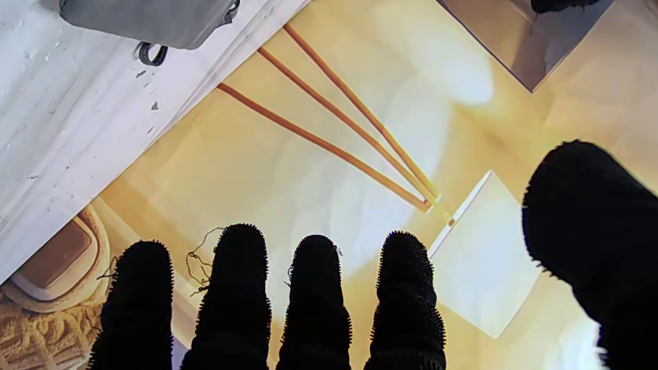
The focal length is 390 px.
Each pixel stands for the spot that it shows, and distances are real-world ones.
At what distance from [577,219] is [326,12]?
0.657 meters

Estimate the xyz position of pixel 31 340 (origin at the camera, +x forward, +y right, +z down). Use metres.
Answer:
(0.427, -0.354, 0.185)

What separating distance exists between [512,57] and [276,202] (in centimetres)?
52.1

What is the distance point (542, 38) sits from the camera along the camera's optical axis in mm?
790

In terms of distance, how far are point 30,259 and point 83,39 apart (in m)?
0.356

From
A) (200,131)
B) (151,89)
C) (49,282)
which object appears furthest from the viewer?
(200,131)

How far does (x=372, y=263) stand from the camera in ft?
1.847

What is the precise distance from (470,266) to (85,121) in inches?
21.29

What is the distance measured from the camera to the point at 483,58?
2.394 ft

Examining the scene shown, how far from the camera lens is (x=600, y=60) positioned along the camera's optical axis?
82.1 centimetres

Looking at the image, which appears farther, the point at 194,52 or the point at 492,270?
the point at 492,270

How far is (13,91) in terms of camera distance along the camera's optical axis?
0.710 feet

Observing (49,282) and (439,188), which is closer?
(49,282)

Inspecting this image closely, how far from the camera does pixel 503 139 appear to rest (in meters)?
0.692

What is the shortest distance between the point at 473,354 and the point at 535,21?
2.054 ft

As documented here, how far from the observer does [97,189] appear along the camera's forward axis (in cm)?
47.3

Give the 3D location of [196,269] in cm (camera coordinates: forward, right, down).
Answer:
(49.2, -17.2, 11.0)

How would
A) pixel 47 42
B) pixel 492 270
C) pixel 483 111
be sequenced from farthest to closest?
pixel 483 111, pixel 492 270, pixel 47 42

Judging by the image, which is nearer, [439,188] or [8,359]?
[8,359]

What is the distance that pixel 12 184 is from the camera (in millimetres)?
289

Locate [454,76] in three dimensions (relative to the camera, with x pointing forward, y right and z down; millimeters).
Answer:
(696, 210, -182)

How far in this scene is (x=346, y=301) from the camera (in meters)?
0.538

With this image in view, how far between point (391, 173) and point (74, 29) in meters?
0.461
